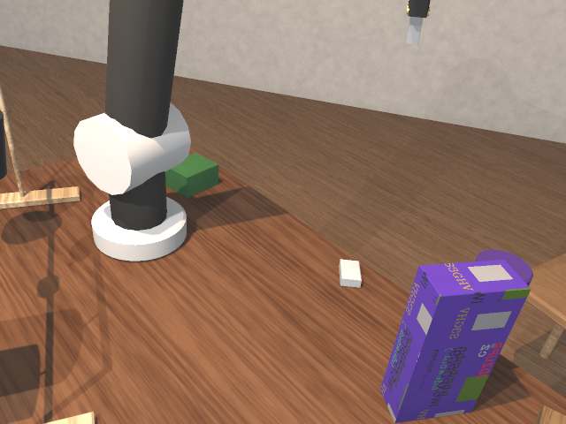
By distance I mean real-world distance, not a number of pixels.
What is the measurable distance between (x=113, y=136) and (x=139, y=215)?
12.5cm

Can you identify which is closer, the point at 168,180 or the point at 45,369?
the point at 45,369

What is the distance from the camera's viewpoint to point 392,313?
0.625 m

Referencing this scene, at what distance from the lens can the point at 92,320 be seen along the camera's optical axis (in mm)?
568

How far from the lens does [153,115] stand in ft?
1.891

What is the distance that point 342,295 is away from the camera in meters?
0.644

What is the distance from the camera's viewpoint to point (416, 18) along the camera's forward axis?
14.55 inches

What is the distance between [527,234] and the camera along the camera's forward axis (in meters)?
2.237

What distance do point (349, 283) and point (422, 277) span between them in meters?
0.234

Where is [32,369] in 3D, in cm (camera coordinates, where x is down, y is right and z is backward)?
(16.2, -25.8, -50.4)

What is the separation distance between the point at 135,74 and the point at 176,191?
30.6cm

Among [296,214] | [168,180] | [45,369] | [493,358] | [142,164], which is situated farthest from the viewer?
[296,214]

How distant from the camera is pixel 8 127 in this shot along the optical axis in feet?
2.249

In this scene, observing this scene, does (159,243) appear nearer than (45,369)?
No

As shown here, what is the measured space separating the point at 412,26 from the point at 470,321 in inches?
9.88

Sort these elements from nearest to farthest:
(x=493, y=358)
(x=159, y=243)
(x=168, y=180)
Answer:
(x=493, y=358) → (x=159, y=243) → (x=168, y=180)

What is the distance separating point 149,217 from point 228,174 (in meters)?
0.256

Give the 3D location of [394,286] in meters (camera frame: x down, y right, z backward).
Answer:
(0.102, 0.153, -0.670)

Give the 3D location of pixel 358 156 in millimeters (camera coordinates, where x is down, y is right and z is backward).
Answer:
(-311, 426, -2760)

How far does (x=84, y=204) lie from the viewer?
0.766 metres

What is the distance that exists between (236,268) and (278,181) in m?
1.779

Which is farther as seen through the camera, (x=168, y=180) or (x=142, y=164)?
(x=168, y=180)

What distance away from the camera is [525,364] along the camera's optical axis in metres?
1.577
